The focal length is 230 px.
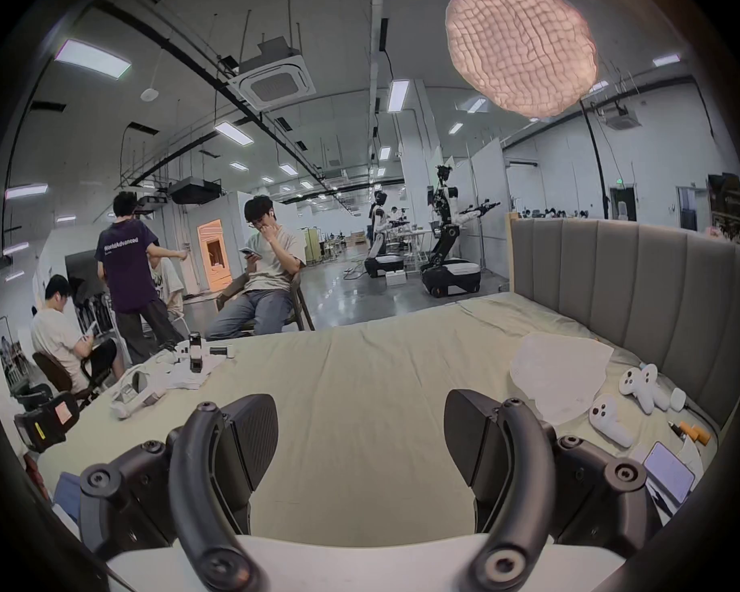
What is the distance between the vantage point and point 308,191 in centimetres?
722.4

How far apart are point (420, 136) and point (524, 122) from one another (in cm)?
385.9

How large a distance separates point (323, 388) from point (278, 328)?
0.713m

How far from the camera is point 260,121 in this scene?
11.136 ft

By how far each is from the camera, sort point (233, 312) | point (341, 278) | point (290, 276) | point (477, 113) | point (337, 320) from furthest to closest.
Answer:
point (477, 113)
point (341, 278)
point (337, 320)
point (290, 276)
point (233, 312)

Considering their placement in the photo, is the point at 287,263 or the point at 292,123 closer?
the point at 287,263

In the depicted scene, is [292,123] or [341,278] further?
[292,123]

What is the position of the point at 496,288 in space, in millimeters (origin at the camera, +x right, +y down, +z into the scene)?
(1525, -82, 2493)

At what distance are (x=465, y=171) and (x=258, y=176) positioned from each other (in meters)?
6.746

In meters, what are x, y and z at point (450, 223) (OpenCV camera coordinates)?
(0.925, -0.830, 2.454)

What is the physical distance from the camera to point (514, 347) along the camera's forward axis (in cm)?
58.0

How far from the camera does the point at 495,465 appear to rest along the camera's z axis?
0.050m

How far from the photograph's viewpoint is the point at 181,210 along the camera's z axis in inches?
216.90

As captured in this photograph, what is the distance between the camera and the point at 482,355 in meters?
0.591

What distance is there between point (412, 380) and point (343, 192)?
24.620 feet

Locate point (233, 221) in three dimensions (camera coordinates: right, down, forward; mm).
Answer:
(-4207, -2300, 6042)

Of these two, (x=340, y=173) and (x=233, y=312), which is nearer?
(x=233, y=312)

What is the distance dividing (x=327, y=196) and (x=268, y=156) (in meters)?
2.448

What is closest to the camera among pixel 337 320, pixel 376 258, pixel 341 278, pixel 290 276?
pixel 290 276

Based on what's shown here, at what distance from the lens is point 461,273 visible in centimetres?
242.4

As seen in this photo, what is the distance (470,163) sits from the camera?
9.268 ft

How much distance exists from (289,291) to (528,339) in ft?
4.392

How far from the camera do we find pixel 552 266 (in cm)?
67.9
